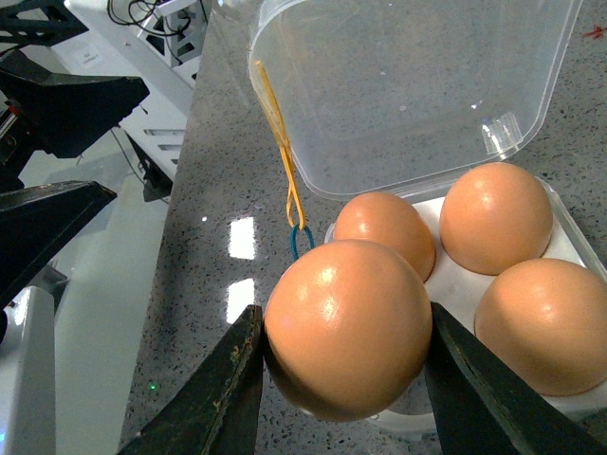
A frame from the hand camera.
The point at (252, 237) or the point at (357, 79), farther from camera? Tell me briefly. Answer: Farther: the point at (252, 237)
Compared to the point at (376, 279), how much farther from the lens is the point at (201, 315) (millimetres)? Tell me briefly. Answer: Roughly 136 millimeters.
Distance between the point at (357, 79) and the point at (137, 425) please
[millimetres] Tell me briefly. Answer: Around 196 millimeters, point to point.
